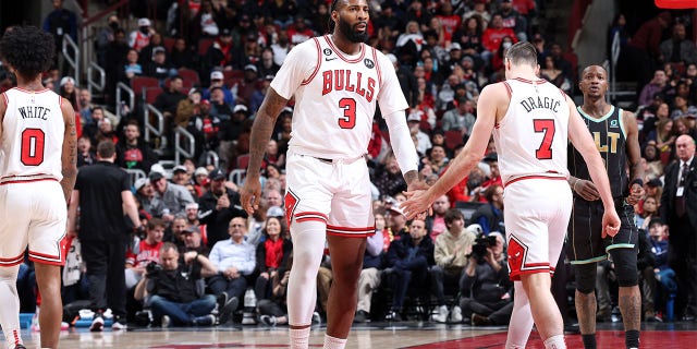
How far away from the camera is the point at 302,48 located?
7.28m

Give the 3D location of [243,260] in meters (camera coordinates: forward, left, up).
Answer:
(14.96, 1.40, -1.14)

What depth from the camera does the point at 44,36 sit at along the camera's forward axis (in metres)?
8.02

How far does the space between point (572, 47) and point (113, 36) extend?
10.1 m

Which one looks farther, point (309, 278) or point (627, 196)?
point (627, 196)

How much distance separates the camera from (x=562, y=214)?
697cm

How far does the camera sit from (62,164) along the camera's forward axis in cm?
804

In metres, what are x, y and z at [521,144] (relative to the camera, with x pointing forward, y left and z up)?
(6.96, -1.07, 0.19)

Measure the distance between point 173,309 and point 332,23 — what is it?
24.3 feet

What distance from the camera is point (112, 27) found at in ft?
75.4

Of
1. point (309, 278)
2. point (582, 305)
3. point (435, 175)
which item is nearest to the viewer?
point (309, 278)

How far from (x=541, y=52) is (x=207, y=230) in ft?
30.0

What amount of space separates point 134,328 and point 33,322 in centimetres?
121

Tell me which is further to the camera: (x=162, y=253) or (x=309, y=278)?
(x=162, y=253)

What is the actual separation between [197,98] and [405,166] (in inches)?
528

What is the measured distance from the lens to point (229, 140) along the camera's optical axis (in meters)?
19.8

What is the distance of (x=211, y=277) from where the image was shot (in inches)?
584

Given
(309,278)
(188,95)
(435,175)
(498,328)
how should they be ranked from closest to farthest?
(309,278) → (498,328) → (435,175) → (188,95)

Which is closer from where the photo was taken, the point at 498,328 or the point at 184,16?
the point at 498,328

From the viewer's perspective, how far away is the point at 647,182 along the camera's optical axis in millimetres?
15258

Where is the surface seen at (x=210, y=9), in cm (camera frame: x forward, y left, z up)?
(2412, 296, 354)

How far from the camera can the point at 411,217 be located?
7.24m

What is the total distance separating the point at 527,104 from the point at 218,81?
14.4 meters
